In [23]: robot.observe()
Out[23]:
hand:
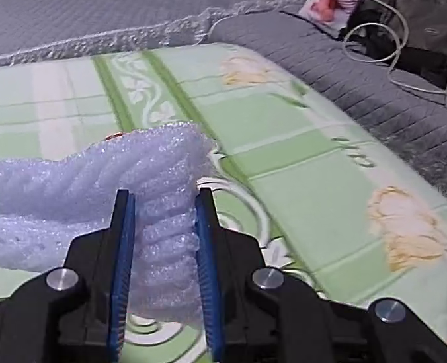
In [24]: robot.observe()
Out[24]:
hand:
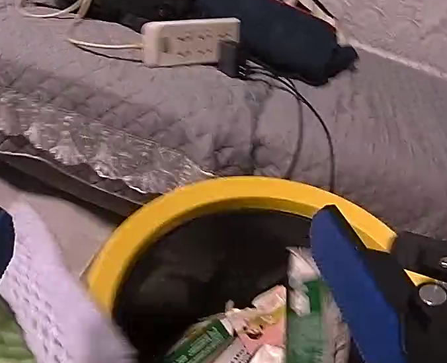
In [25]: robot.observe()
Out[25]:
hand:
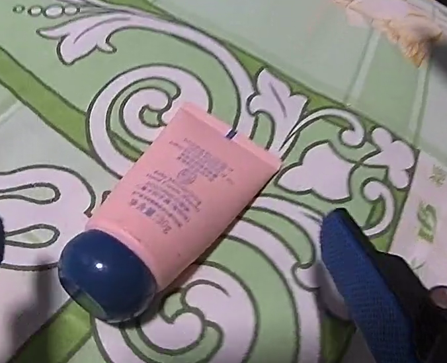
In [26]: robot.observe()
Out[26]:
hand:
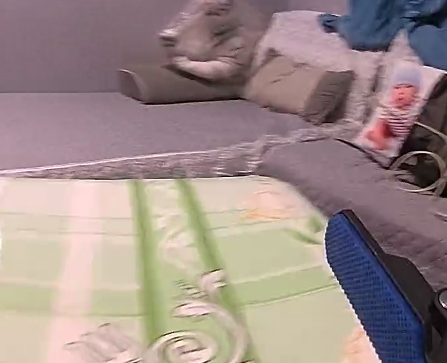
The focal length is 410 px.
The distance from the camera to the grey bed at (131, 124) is 1532 millimeters.
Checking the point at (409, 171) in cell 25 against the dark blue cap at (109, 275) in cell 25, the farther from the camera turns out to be the point at (409, 171) in cell 25.
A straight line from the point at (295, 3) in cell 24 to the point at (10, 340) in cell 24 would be 1040 millimeters long.
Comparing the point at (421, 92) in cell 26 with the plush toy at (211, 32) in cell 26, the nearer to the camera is the point at (421, 92) in cell 26.
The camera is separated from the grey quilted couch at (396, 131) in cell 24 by 742 millimeters.
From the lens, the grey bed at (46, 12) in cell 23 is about 1209 millimeters away.
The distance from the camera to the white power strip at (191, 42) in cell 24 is 699 millimeters.
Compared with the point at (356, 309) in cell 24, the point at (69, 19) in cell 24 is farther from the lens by 666 millimeters.
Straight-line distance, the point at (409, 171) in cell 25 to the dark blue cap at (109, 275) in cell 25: 146 millimeters.
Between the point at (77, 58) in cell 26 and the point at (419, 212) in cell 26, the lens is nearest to the point at (419, 212) in cell 26.
